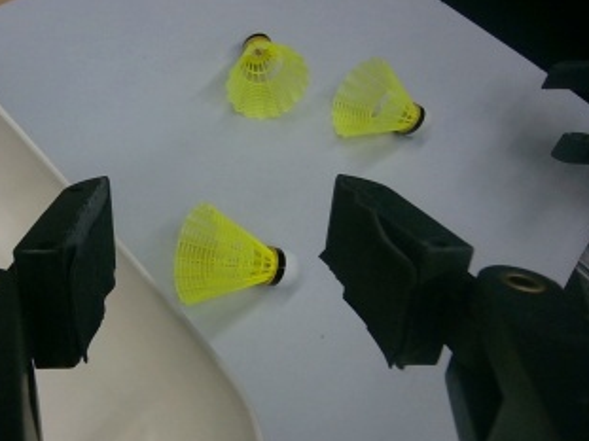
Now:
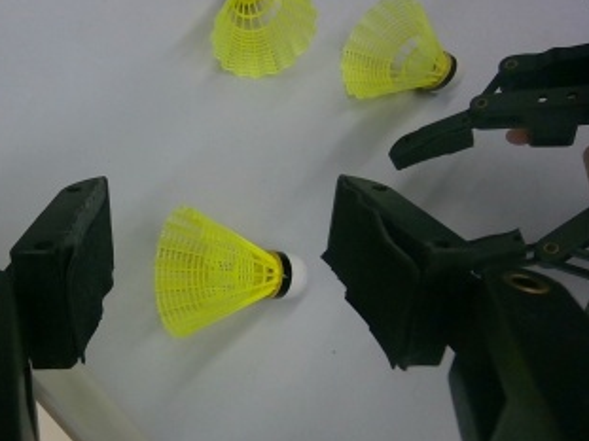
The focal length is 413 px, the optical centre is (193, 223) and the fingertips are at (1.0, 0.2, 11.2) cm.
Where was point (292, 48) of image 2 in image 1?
[291, 96]
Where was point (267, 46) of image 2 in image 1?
[271, 95]
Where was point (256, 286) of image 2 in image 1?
[255, 273]
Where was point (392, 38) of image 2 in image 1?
[372, 92]
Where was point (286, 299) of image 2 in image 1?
[281, 287]
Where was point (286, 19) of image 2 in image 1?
[286, 75]
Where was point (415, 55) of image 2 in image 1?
[390, 105]
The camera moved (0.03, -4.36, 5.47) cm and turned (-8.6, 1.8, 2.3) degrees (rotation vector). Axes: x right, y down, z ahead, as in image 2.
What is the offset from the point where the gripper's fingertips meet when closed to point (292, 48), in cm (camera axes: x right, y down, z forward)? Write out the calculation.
Match in image 1: (291, 96)
Lens distortion: small
With the camera's turn undone = (291, 96) rotated by (8.6, -1.8, -2.3) degrees = (276, 22)
Parallax in y = 22 - 48 = -26 px
Pixels from centre = 22 - 223 = -201 px
Depth = (focal length * move down - pixels from centre * move ahead) / parallax = (413 * (-4.36) - (-201) * 5.47) / (-26) = (-1800.68 - (-1099.47)) / (-26) = -701.21 / (-26) = 27.0 cm
Right of the camera = (x - centre x) * depth / focal length = (292 - 193) * 27.0 / 413 = 6.5 cm
Down from the camera = (y - centre y) * depth / focal length = (48 - 223) * 27.0 / 413 = -11.4 cm
Offset = (right, down, depth) - fingertips = (6.5, -11.4, 27.0) - (1.0, 0.2, 11.2) = (5.5, -11.6, 15.8) cm
Between the fingers? no
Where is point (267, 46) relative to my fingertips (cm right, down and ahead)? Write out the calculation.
Match in image 1: (271, 95)
Lens distortion: small
With the camera's turn undone = (271, 95) rotated by (8.6, -1.8, -2.3) degrees = (255, 21)
Parallax in y = 21 - 46 = -25 px
Pixels from centre = 21 - 223 = -202 px
Depth = (focal length * move down - pixels from centre * move ahead) / parallax = (413 * (-4.36) - (-202) * 5.47) / (-25) = (-1800.68 - (-1104.94)) / (-25) = -695.74 / (-25) = 27.8 cm
Right of the camera = (x - centre x) * depth / focal length = (267 - 193) * 27.8 / 413 = 5.0 cm
Down from the camera = (y - centre y) * depth / focal length = (46 - 223) * 27.8 / 413 = -11.9 cm
Offset = (right, down, depth) - fingertips = (5.0, -11.9, 27.8) - (1.0, 0.2, 11.2) = (4.0, -12.1, 16.6) cm
Between the fingers? no
